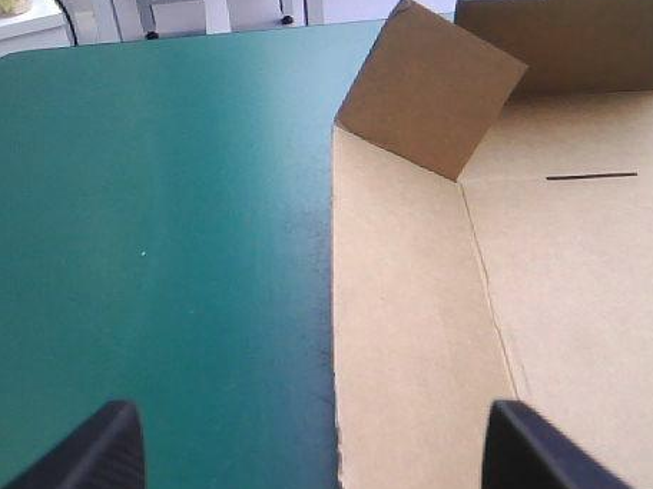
- distance from camera to the box seen at (550, 245)? Use a full sentence.
- The scene depth at the box seen at (550, 245) is 42.9 cm.
- Quick one: lateral offset from the jaws to the box seen at (550, 245)? Use a full sentence.
- Measured left/right from the fingertips, the box seen at (550, 245) sits 14.4 cm right.
